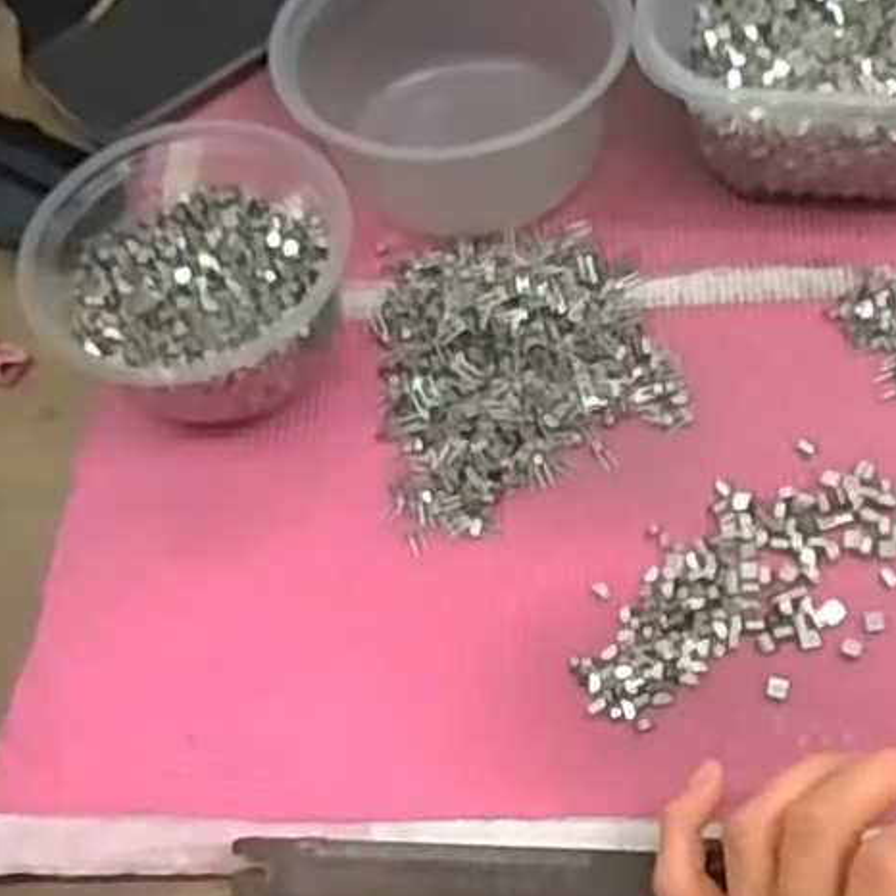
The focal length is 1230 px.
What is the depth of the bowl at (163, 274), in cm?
46.4
